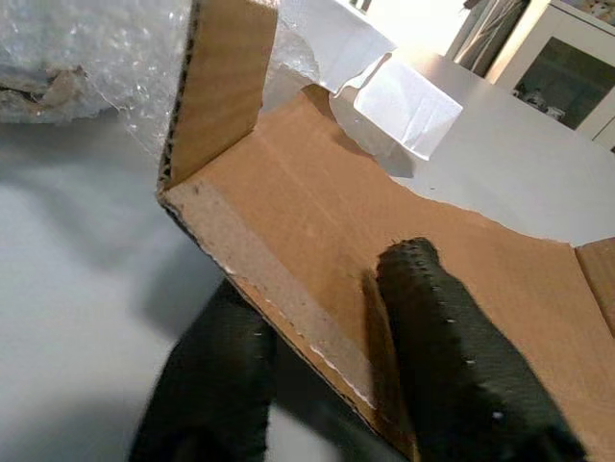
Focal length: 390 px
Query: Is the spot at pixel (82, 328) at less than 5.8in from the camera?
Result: Yes.
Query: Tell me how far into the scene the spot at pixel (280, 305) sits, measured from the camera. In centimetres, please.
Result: 7.2cm.
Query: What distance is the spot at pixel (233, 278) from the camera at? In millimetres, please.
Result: 74mm.
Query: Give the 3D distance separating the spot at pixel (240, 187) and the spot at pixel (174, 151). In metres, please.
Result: 0.021m.
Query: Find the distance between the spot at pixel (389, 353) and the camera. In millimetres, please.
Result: 81mm.
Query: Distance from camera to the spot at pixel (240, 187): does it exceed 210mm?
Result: No.
